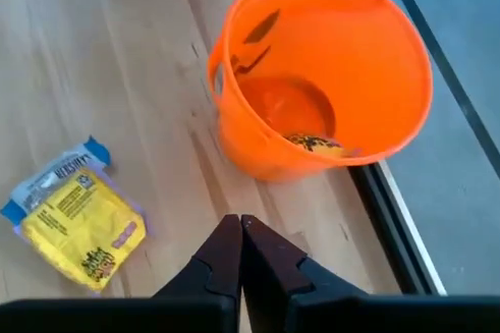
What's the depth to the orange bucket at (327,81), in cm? The depth is 30.9 centimeters.
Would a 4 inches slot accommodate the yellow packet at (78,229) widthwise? Yes.
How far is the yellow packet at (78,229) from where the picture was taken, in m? Maybe 0.246 meters.
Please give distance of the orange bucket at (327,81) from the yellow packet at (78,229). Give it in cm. The distance is about 25.1 centimeters.
